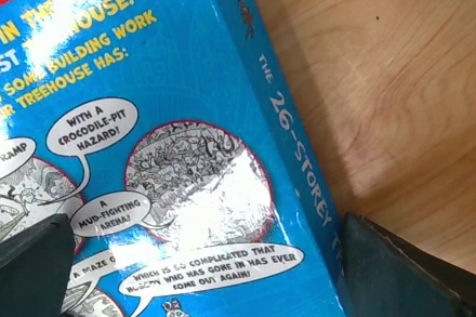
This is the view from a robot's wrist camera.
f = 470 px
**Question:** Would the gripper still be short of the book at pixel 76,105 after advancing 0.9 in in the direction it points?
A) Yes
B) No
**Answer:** B

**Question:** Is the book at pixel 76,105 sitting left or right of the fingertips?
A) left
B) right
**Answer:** A

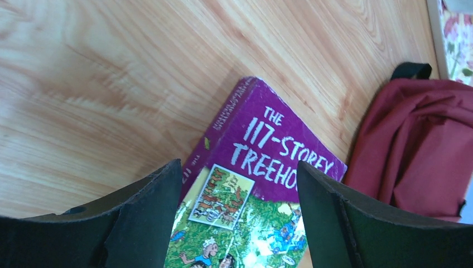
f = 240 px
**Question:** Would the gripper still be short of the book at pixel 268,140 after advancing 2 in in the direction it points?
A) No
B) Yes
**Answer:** A

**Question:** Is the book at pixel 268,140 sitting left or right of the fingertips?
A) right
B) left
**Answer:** A

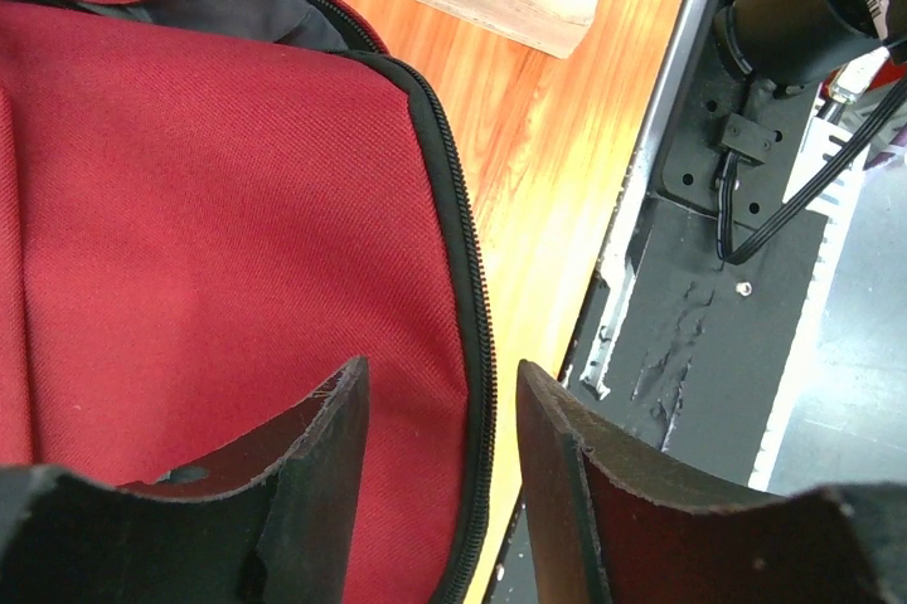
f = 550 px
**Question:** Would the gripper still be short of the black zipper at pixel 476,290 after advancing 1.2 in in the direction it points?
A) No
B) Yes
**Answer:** A

